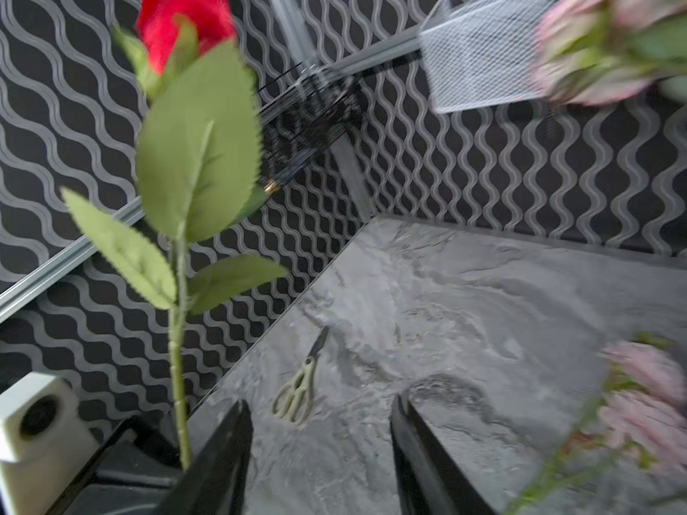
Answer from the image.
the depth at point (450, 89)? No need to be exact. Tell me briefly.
41 cm from the camera.
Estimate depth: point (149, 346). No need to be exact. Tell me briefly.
59 cm, roughly.
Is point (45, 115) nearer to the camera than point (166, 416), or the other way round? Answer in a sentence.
Pretty sure it's point (45, 115).
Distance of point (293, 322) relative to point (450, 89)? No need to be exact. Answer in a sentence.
I'd say 55 cm.
